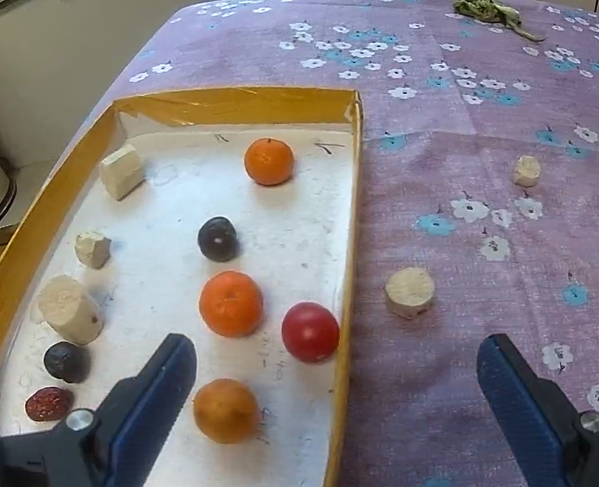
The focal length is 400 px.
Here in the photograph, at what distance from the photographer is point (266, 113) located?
321 mm

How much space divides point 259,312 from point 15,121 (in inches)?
75.78

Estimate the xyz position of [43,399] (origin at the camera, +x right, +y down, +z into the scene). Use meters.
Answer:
(-0.151, 0.091, 0.183)

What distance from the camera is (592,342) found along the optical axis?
7.28 inches

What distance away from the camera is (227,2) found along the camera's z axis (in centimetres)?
57.4

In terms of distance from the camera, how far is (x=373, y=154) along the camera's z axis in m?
0.30

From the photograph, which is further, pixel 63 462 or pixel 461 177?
pixel 461 177

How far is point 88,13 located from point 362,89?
1.32 m

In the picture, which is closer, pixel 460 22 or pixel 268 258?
pixel 268 258

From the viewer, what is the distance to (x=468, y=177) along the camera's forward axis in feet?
0.90

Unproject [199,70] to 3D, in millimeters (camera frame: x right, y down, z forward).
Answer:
(-121, -200, 423)

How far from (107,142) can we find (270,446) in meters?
0.29

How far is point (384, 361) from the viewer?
0.20m

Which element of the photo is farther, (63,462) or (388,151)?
(388,151)

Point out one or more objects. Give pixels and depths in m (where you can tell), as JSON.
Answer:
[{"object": "yellow-rimmed white tray", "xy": [351, 198]}, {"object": "red date", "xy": [48, 404], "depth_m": 0.182}, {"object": "brownish-yellow fruit", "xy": [225, 411], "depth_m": 0.167}, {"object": "red fruit", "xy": [310, 332], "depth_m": 0.190}]

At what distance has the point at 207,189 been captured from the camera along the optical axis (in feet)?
0.97

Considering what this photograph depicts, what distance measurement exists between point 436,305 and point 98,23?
1498 millimetres

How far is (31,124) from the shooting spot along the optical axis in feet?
4.88
